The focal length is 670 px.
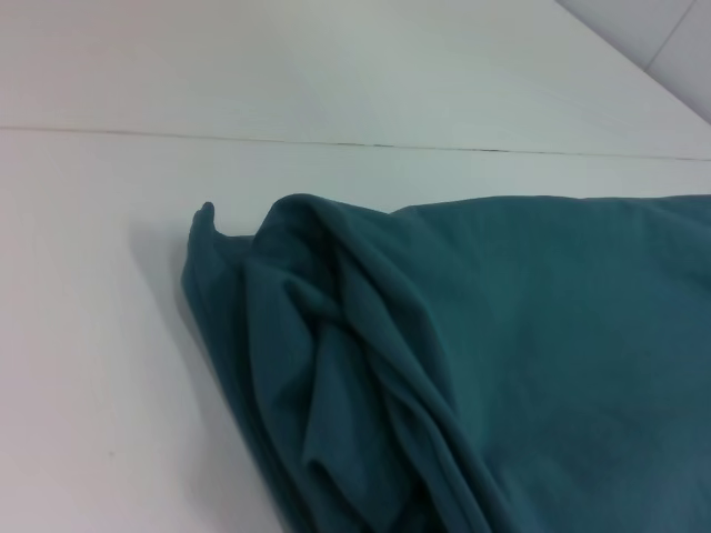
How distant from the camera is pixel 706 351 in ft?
1.378

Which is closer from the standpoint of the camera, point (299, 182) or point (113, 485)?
point (113, 485)

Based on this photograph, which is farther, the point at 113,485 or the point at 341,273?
the point at 341,273

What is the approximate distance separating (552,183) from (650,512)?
0.288 meters

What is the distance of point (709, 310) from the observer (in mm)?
457

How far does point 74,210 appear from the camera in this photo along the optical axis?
300 mm

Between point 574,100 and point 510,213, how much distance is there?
1.019 feet

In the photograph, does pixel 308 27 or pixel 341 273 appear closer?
pixel 341 273

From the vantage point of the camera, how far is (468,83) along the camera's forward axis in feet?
2.015

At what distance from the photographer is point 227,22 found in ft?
1.668

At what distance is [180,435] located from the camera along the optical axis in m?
0.239

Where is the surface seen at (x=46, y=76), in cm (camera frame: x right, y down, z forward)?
(-16.2, -10.5, 36.7)

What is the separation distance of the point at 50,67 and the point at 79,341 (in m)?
0.195

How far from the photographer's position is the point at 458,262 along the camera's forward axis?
1.239 ft

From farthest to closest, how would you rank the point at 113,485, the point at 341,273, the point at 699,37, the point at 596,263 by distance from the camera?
1. the point at 699,37
2. the point at 596,263
3. the point at 341,273
4. the point at 113,485

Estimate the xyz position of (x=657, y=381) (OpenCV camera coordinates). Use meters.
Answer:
(0.168, 0.061, 0.373)

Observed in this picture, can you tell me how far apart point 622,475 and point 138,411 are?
0.683ft

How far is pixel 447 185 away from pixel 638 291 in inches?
5.54

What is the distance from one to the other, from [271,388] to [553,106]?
0.511 meters

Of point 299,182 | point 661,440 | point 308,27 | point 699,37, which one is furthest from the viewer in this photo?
point 699,37

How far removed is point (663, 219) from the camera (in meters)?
0.534

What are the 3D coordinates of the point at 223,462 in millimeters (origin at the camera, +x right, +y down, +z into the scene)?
(-44, 67, 238)

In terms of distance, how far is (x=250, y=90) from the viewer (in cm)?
44.4
